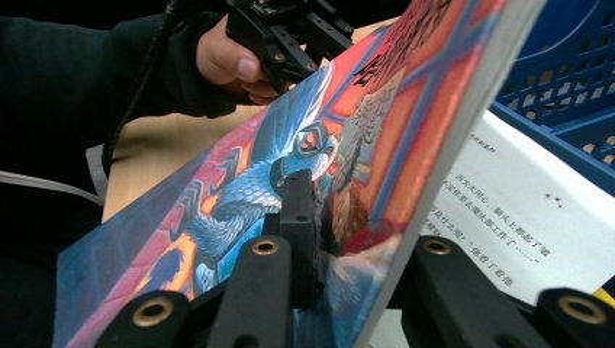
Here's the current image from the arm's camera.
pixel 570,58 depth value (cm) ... 25
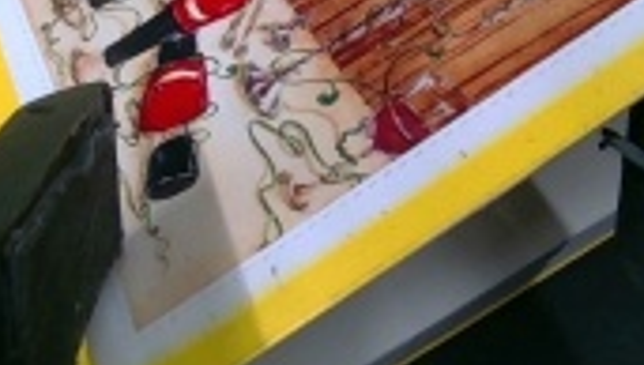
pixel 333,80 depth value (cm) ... 13
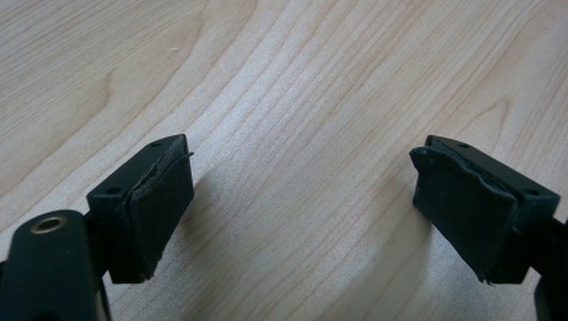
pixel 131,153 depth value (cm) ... 11
